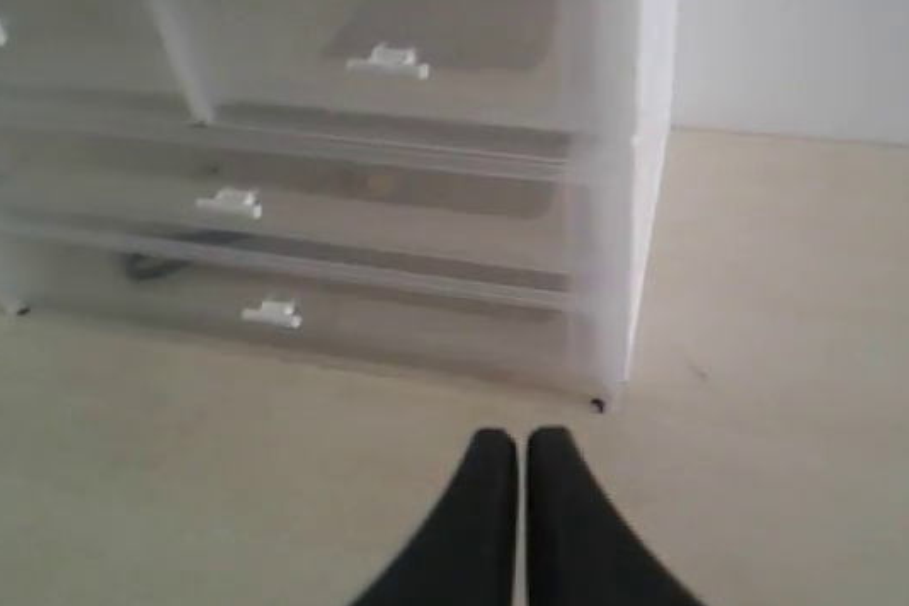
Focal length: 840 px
Q: how far ahead of the gripper tips is the drawer at column 302, row 314 along its axis
(A) 301 millimetres
(B) 645 millimetres
(C) 1383 millimetres
A: (A) 301 millimetres
Q: how far ahead of the gripper tips is the small white tab handle at column 388, row 60 along its axis
(A) 385 millimetres
(B) 1184 millimetres
(C) 219 millimetres
(D) 675 millimetres
A: (C) 219 millimetres
Q: sideways and vertical correction to aim the gripper at the small white tab handle at column 388, row 60?
(A) right by 50 millimetres, up by 33 millimetres
(B) left by 50 millimetres, down by 33 millimetres
(C) left by 50 millimetres, up by 33 millimetres
(D) right by 50 millimetres, down by 33 millimetres
A: (C) left by 50 millimetres, up by 33 millimetres
Q: In the left-right direction, how far is the drawer at column 302, row 314 from the fingers?
(A) right by 115 millimetres
(B) left by 115 millimetres
A: (B) left by 115 millimetres
